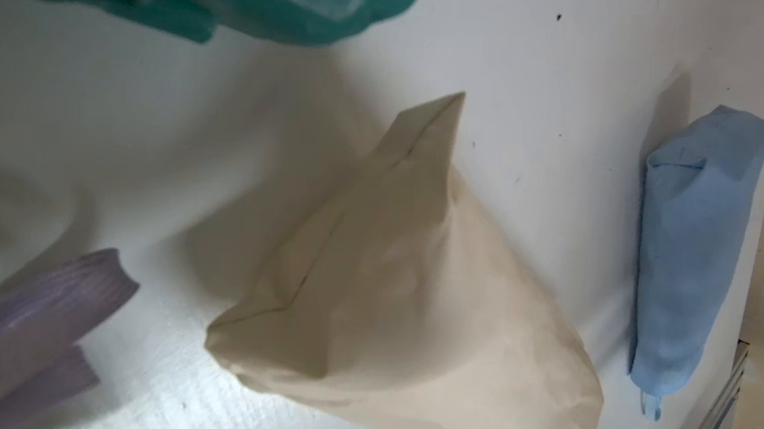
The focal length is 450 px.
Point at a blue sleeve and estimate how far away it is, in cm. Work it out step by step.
Location: (696, 250)
Edges: (641, 390), (720, 106)
Span in the image = √((720 − 641)² + (390 − 106)²) = 295 px
True span ≈ 17.7 cm
Distance = focal length × true span ÷ span in the image = 450 × 17.7 ÷ 295 = 27.0 cm
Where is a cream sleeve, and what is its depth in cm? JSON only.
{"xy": [411, 320], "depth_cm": 9.8}
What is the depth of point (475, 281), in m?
0.108
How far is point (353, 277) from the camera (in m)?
0.097
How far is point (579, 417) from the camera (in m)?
0.179
